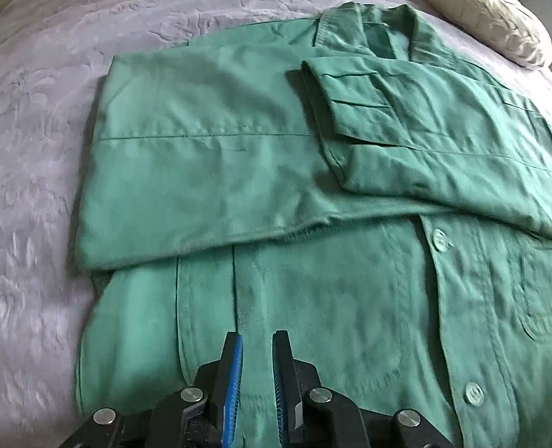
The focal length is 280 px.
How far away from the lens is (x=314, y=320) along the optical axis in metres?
0.149

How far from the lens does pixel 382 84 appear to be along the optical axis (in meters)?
0.214

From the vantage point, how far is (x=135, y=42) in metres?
0.241

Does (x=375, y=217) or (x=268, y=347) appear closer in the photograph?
(x=268, y=347)

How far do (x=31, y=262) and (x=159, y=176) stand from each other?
0.398 ft

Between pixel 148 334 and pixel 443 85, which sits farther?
pixel 443 85

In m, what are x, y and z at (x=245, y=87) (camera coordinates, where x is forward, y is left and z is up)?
(0.209, 0.023, 0.110)

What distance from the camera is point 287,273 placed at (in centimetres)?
16.0

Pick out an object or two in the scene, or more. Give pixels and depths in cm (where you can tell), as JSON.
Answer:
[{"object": "lilac textured bedspread", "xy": [3, 182]}, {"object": "cream pillow", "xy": [482, 20]}, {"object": "green button-up shirt", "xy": [303, 301], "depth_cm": 15.3}]

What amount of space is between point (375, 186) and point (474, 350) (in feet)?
0.421

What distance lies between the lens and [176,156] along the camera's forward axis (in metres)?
0.181

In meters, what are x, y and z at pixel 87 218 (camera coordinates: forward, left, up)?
(0.154, 0.119, 0.007)

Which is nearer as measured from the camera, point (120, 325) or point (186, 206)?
point (120, 325)

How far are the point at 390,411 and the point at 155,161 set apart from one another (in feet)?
0.688

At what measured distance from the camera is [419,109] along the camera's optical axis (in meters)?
0.214

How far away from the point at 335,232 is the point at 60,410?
0.216 meters

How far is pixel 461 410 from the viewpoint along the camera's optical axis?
0.113 meters

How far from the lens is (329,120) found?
20.4cm
